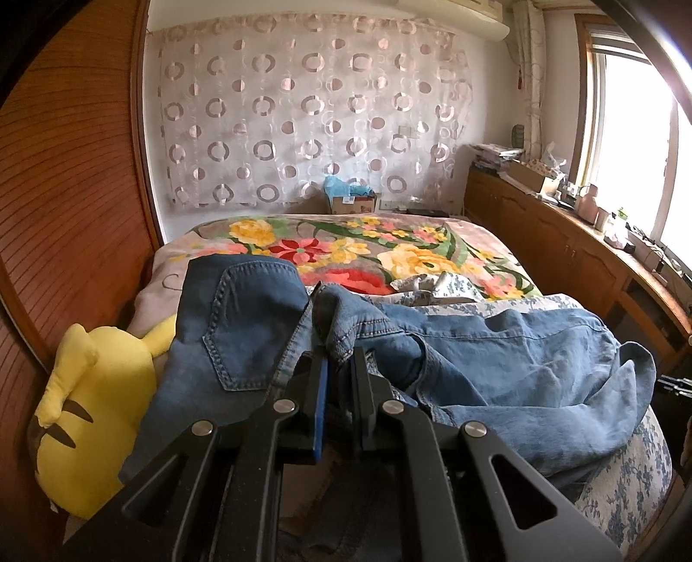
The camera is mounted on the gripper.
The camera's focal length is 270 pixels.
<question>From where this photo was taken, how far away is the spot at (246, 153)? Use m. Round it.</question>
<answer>1.4m</answer>
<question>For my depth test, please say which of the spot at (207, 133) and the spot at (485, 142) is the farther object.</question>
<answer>the spot at (485, 142)</answer>
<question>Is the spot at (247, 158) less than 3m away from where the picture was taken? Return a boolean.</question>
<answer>true</answer>
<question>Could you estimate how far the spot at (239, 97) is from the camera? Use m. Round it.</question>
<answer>1.2m</answer>
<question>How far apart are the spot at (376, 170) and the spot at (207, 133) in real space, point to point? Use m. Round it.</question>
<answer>1.1m</answer>
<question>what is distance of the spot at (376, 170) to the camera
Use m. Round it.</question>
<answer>1.6m</answer>
